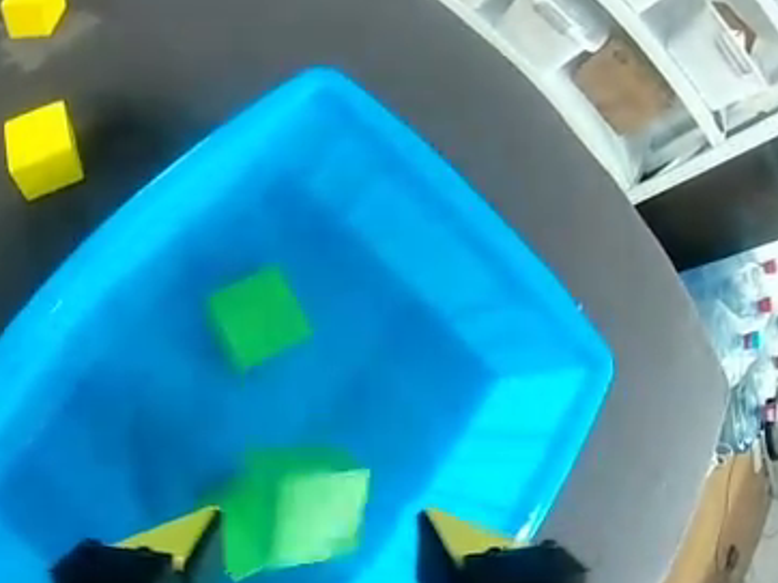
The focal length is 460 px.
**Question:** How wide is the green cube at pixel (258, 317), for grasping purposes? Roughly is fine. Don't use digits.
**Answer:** three centimetres

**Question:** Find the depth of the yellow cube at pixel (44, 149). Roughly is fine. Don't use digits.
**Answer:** fifteen centimetres

